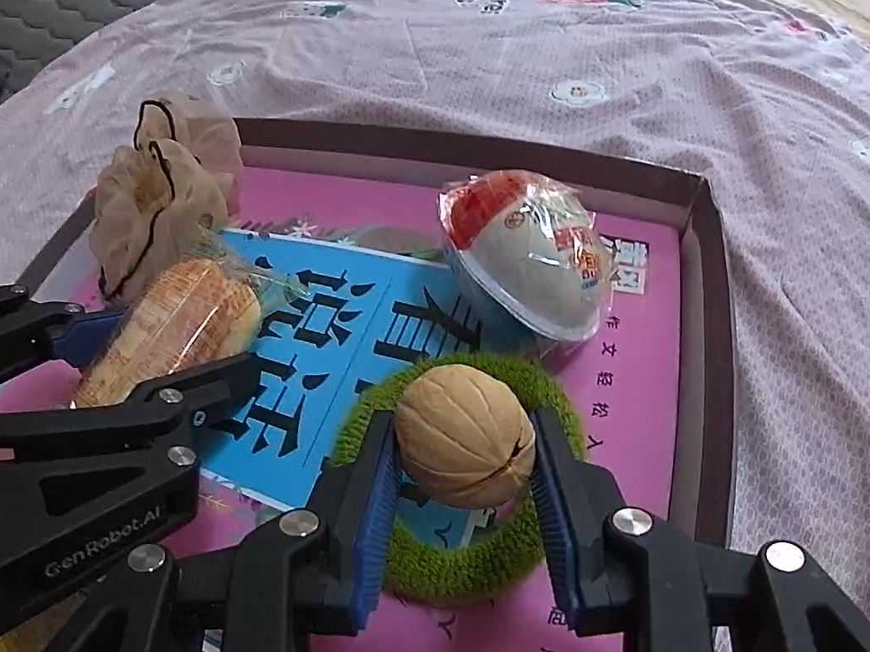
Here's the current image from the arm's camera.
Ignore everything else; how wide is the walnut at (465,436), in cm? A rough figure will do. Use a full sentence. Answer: The walnut at (465,436) has a width of 3 cm.
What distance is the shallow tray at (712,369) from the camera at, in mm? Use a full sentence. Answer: The camera sees the shallow tray at (712,369) at a depth of 157 mm.
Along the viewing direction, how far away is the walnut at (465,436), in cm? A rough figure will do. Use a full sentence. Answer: The z-distance from the camera to the walnut at (465,436) is 10 cm.
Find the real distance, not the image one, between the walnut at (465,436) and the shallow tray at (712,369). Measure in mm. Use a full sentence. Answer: In the real scene, the walnut at (465,436) and the shallow tray at (712,369) are separated by 98 mm, point to point.
